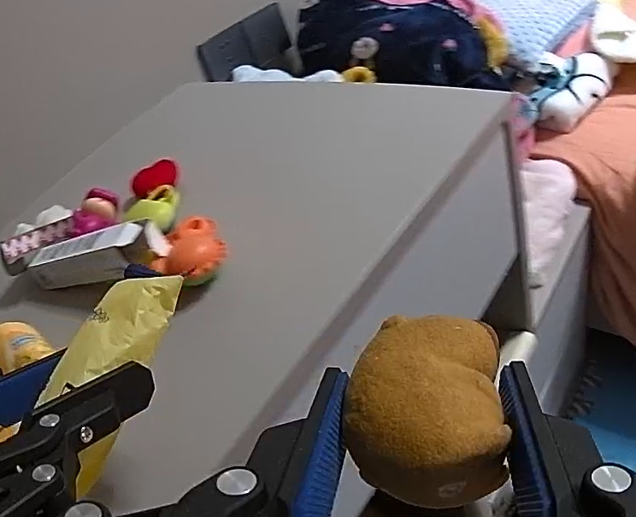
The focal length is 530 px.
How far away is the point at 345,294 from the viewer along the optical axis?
30.3 cm

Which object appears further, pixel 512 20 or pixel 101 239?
pixel 512 20

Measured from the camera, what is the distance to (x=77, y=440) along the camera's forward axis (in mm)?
142

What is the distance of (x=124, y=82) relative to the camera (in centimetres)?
66.2

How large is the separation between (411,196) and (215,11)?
1.827 ft

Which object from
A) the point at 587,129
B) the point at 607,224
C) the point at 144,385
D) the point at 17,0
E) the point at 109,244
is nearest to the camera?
the point at 144,385

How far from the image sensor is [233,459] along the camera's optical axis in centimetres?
25.1

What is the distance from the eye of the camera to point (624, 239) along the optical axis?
0.72 metres

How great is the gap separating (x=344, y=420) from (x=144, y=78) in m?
0.69

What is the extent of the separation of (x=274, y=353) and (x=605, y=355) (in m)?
0.95

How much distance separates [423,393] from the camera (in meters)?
0.10

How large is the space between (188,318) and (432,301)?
18.0cm

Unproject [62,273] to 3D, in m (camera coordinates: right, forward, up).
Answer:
(-0.212, 0.397, -0.013)

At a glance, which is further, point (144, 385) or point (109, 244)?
point (109, 244)

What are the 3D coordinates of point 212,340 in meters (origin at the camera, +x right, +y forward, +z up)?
(-0.065, 0.312, -0.049)

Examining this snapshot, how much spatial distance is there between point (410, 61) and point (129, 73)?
0.39 metres

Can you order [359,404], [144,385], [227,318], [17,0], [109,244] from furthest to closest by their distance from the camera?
1. [17,0]
2. [109,244]
3. [227,318]
4. [144,385]
5. [359,404]

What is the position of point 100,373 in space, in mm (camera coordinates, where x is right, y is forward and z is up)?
(-80, 176, -41)

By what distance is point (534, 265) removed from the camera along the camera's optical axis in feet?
2.12

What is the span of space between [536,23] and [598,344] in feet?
2.26

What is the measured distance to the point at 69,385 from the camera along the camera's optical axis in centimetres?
17.6

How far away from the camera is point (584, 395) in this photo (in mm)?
942

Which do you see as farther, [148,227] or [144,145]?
[144,145]
